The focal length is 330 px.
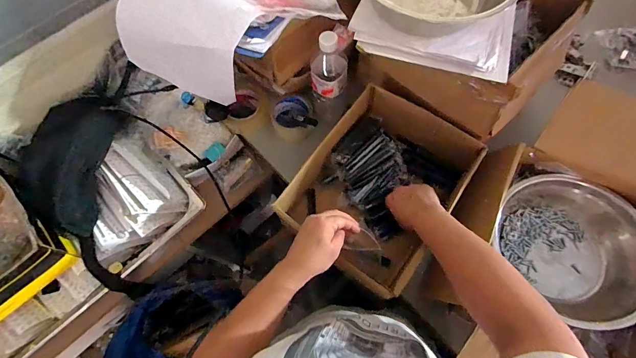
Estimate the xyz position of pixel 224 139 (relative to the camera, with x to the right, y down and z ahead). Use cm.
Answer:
(-20.9, -8.7, 74.0)

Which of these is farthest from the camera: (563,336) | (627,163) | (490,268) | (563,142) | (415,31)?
(563,142)

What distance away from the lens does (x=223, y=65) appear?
0.50 meters

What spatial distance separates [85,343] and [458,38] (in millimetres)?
992

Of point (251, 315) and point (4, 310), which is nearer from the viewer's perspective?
point (251, 315)

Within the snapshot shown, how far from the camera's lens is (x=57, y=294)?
0.65 metres

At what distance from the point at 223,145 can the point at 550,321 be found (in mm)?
643

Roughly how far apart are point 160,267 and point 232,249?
0.38 m

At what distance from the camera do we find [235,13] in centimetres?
47.4

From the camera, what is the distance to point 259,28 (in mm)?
506

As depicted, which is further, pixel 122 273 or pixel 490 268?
pixel 122 273

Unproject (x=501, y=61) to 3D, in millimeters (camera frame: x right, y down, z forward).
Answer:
(273, -175, 492)

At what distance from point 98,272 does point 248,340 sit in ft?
1.29

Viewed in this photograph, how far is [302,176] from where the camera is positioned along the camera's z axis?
1.965 ft

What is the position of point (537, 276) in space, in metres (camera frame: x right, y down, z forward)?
(0.395, 0.177, 0.597)

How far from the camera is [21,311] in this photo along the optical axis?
62.3 centimetres

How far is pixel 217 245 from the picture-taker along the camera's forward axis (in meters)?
1.04

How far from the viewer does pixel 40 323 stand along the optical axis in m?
0.64

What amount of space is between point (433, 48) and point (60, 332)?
85.8cm

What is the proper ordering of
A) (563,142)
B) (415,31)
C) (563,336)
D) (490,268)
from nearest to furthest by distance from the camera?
1. (563,336)
2. (490,268)
3. (415,31)
4. (563,142)

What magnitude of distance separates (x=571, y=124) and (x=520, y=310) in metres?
0.46

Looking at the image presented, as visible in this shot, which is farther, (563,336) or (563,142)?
(563,142)

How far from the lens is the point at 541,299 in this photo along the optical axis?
363mm
